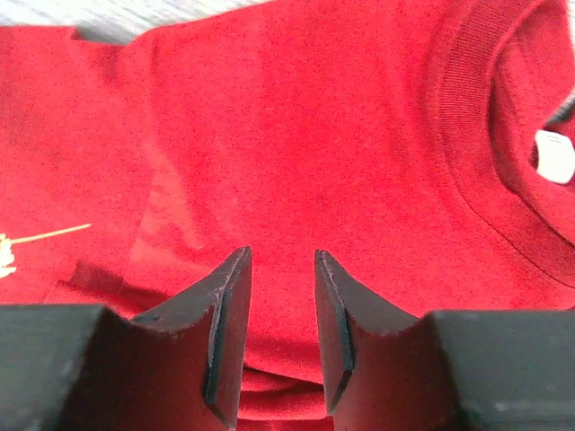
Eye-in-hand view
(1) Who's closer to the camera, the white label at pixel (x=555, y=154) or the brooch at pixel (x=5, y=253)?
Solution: The white label
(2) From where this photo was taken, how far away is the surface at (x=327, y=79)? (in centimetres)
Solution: 16 cm
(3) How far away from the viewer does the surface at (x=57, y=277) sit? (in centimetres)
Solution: 22 cm
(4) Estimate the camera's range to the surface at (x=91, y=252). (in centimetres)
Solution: 21 cm
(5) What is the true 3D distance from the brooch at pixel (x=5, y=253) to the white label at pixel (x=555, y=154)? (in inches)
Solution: 12 in
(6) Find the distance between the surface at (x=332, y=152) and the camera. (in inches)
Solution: 7 in
